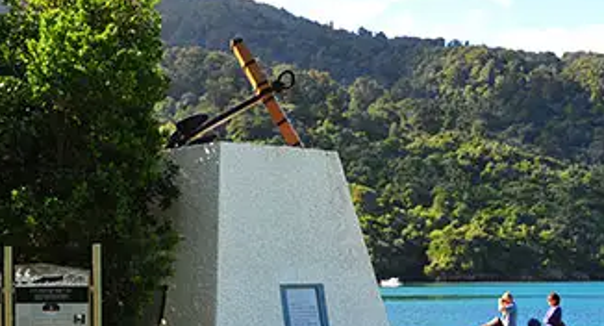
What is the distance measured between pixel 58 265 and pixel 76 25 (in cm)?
346

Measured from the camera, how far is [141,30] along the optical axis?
55.5 ft

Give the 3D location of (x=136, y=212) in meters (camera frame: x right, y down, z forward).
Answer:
(-2.32, 0.68, 14.86)

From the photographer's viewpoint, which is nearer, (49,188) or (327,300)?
(49,188)

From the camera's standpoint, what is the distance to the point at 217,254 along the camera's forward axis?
15.5 meters

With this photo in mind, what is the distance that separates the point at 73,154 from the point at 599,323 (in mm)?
53825

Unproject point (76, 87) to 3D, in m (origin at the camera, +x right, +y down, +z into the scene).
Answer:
(-3.00, -1.01, 14.17)

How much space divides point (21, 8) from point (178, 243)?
4828mm

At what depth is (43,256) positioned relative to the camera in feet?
47.1

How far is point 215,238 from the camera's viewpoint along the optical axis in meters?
15.6

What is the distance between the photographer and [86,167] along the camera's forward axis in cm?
1440

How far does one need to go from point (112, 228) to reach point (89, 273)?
128 cm

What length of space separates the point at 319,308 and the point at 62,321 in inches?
198

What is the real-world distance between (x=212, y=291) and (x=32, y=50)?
4253mm

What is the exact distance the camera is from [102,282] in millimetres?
14155

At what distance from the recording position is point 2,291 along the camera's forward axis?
1312cm

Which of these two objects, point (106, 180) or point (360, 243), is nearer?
point (106, 180)

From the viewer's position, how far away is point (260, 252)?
1619cm

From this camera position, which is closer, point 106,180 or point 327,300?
point 106,180

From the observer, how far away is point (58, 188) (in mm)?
13989

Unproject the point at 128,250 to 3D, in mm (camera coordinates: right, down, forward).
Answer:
(-2329, 1183, 14280)
